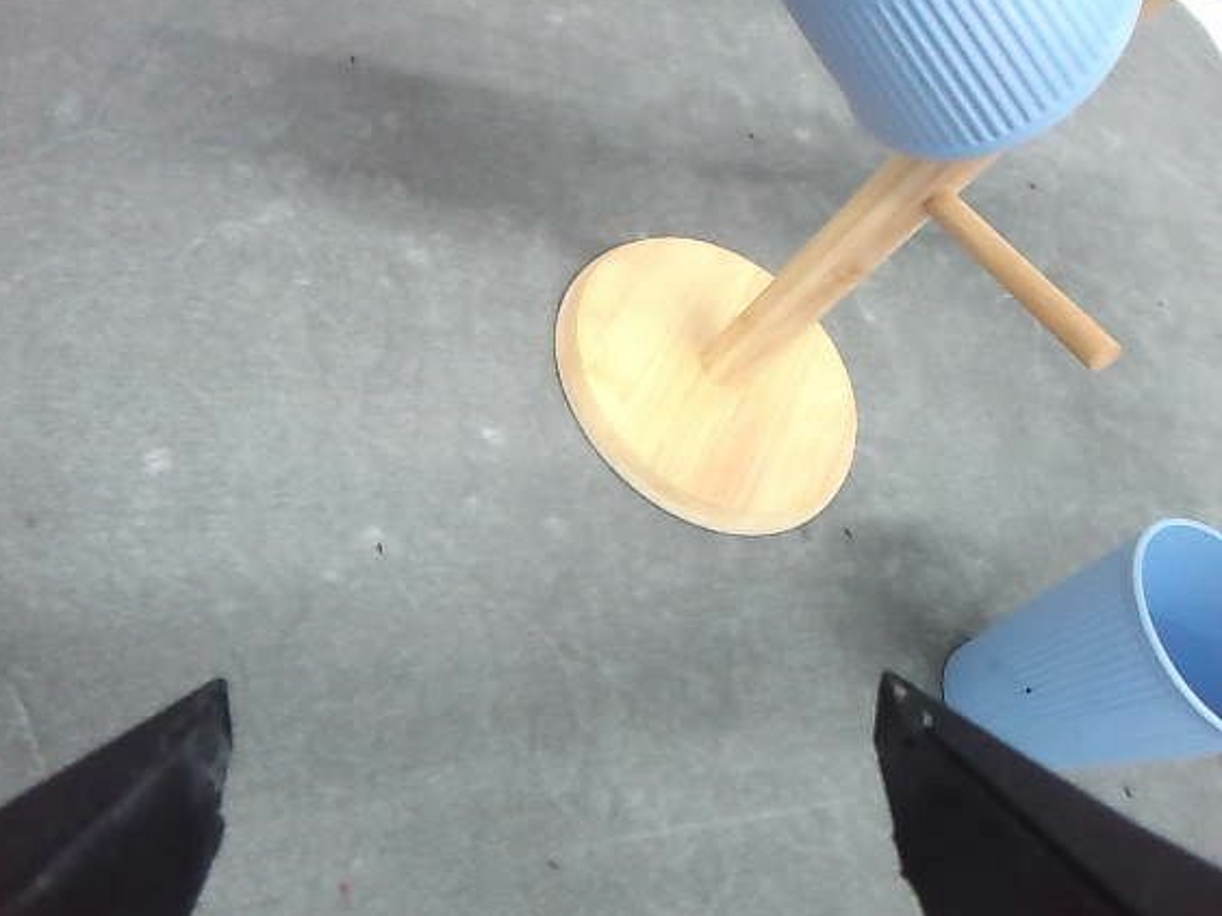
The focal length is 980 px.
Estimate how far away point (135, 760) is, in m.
0.10
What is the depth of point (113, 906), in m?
0.10
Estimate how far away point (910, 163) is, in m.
0.32
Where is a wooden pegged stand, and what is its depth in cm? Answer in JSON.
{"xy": [704, 370], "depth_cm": 43.8}
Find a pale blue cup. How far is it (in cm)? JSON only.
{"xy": [1099, 673], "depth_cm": 35.0}
